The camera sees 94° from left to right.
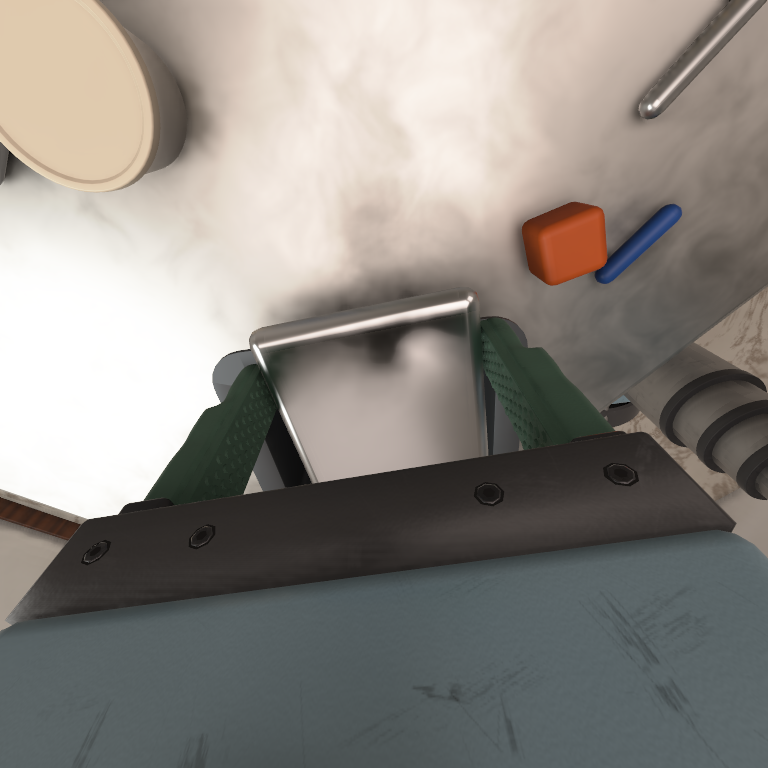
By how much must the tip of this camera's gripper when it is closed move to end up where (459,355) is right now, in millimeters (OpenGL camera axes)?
(34, 2, 15)

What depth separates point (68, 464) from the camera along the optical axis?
0.454 m

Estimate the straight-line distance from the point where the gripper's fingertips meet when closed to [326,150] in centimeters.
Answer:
22.1

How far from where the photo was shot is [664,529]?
4.8 centimetres

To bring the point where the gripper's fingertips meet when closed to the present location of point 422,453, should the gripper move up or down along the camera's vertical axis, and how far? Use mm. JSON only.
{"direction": "down", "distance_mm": 42}

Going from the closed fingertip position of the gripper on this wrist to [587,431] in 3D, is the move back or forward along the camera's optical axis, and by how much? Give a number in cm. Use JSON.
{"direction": "back", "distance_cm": 7.1}

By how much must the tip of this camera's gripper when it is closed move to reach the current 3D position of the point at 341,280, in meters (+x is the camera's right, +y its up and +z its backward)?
(-0.036, 0.088, -0.183)

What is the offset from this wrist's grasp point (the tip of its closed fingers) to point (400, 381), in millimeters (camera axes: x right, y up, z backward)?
(11, -8, 9)

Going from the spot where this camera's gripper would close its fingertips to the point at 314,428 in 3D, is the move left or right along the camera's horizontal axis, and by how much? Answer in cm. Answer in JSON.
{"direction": "left", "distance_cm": 2.6}

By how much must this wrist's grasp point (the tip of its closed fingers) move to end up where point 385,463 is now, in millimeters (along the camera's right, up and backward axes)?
(5, -47, -16)

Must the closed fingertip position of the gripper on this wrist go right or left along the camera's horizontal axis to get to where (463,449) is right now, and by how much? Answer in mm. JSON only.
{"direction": "right", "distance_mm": 42}

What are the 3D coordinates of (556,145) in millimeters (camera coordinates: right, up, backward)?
(137, 190, -282)

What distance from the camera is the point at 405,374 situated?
14.2 centimetres

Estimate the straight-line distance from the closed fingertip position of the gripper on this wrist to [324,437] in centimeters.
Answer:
4.1

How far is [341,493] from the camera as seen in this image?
2.54 inches

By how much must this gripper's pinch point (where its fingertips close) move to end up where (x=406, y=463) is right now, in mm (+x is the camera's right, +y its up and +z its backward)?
(15, -47, -17)

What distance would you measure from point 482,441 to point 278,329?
10.2cm

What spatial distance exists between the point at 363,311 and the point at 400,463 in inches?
3.01

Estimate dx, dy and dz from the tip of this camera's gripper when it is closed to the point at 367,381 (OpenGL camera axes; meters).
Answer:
(-0.002, -0.008, 0.009)

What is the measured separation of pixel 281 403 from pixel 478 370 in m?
0.082
